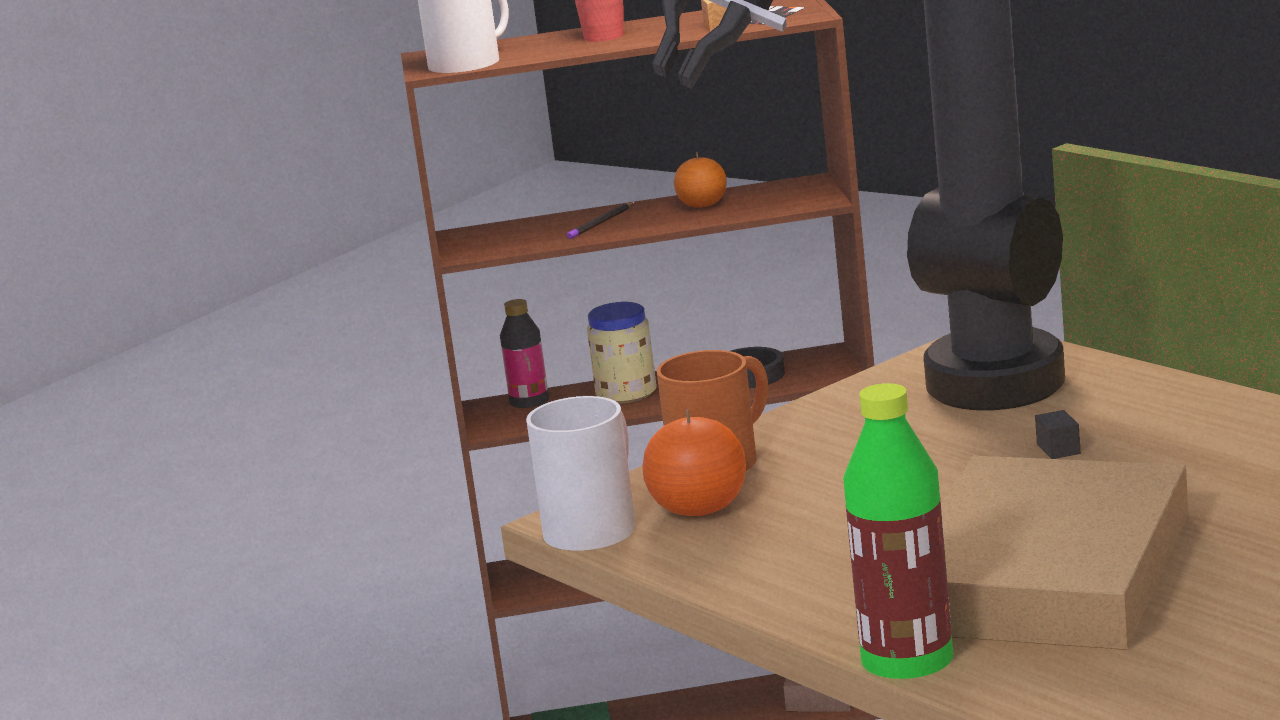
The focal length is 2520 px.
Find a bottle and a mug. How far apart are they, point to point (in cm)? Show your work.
Bottle: pixel (896, 543), depth: about 161.5 cm
Mug: pixel (582, 472), depth: about 187.9 cm
Gap in the image plane: about 21.0 cm
Depth gap = 187.9 - 161.5 = 26.4 cm
Distance = sqrt(gap in the image plane^2 + depth gap^2) = sqrt(21.0^2 + 26.4^2) = 33.7 cm
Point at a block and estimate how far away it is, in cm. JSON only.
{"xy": [1057, 434], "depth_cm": 195.0}
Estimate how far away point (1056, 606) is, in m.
1.66
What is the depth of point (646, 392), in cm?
332.5
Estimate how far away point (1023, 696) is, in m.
1.61
